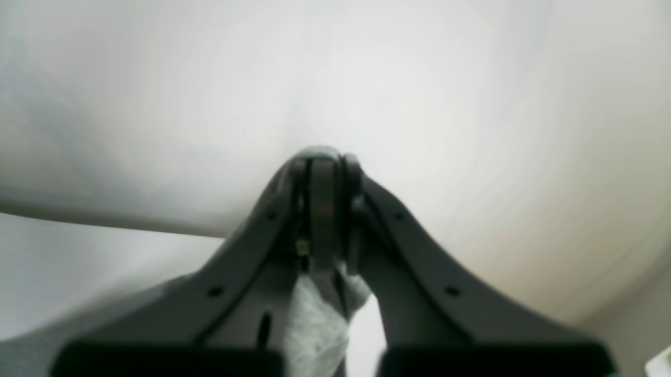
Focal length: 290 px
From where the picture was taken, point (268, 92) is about 0.503m away.
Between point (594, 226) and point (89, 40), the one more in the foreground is point (89, 40).
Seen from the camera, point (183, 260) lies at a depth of 0.562m.
